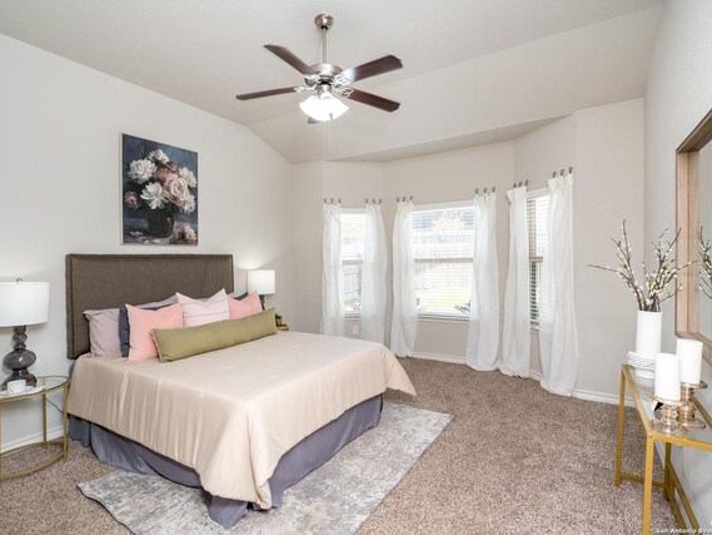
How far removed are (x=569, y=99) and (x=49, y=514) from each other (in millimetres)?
4797

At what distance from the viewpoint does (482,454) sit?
250 centimetres

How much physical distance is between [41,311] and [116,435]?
3.19 feet

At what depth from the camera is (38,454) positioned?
2638mm

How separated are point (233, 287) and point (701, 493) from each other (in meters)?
4.05

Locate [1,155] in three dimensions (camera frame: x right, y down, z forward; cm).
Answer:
(-250, -79, 265)

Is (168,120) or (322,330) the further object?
(322,330)

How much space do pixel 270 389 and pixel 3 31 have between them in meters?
3.13

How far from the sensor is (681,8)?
200 centimetres

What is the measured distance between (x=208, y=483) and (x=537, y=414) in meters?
2.66

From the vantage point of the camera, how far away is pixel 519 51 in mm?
3052

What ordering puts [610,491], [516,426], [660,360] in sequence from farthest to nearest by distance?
[516,426]
[610,491]
[660,360]

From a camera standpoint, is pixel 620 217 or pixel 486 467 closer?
pixel 486 467

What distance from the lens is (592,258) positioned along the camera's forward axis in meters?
3.44

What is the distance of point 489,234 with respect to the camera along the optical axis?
438cm

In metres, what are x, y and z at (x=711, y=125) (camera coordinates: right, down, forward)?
(1.39, -0.55, 1.41)

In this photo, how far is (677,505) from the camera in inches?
72.3

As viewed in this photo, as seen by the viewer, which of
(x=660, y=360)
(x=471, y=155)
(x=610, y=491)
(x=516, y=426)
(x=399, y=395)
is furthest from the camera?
(x=471, y=155)

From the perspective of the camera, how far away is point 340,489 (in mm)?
2150

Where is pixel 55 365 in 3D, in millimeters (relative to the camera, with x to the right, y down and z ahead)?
(-2340, 761, 2909)

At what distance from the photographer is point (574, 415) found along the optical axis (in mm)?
3087

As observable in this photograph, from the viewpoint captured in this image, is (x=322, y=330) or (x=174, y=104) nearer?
(x=174, y=104)

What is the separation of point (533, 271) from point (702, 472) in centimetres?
277
